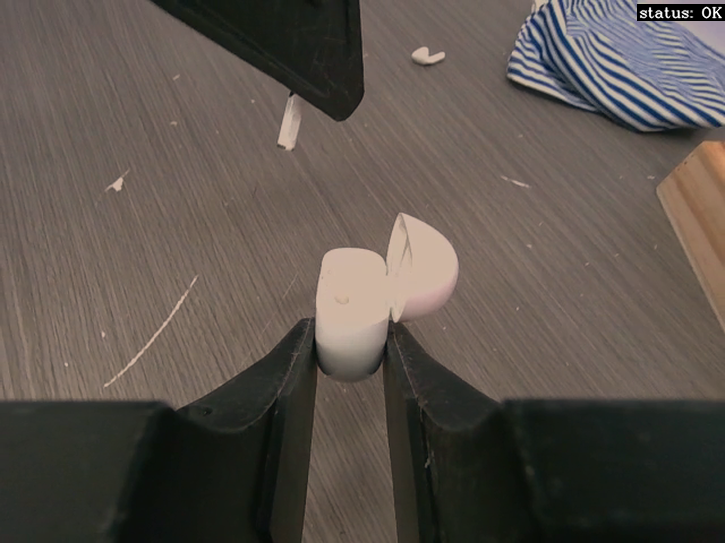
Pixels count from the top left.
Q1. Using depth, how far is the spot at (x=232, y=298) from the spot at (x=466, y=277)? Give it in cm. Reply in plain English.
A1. 15.0 centimeters

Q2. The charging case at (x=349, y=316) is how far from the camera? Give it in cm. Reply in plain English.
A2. Roughly 11.5 centimeters from the viewpoint.

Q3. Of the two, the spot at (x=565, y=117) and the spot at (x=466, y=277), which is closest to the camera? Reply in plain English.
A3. The spot at (x=466, y=277), it seems.

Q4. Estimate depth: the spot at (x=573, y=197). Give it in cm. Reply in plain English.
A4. 34.5 centimeters from the camera.

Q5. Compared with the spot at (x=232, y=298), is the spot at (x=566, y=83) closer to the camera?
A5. no

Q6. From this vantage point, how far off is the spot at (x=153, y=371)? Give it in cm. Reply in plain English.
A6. Its depth is about 24.1 centimeters.

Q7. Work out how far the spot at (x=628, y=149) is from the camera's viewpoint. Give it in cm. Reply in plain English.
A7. The spot at (x=628, y=149) sits about 38.2 centimeters away.

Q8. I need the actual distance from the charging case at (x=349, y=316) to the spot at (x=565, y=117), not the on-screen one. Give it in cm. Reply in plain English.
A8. I'd say 37.2 centimeters.

